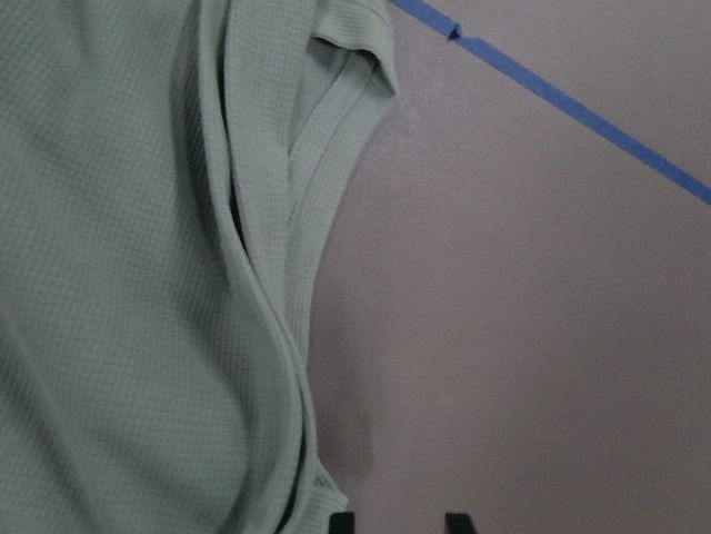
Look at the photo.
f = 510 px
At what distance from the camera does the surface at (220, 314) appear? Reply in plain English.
The camera is separated from the surface at (220, 314) by 171 mm.

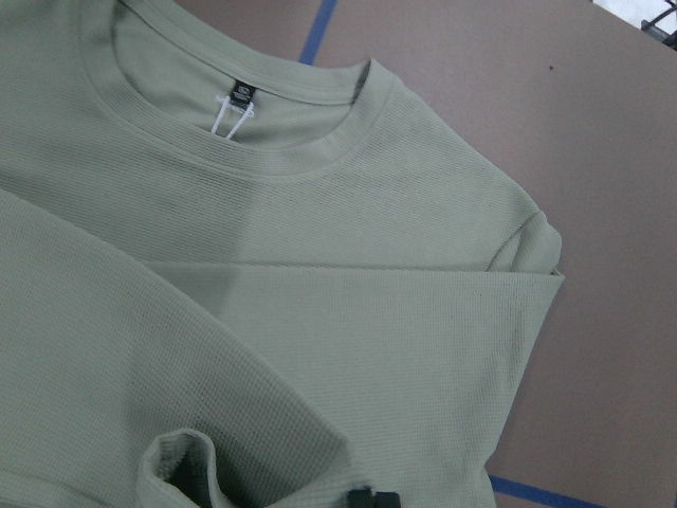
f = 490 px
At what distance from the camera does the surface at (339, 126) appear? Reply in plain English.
The camera is separated from the surface at (339, 126) by 342 mm.

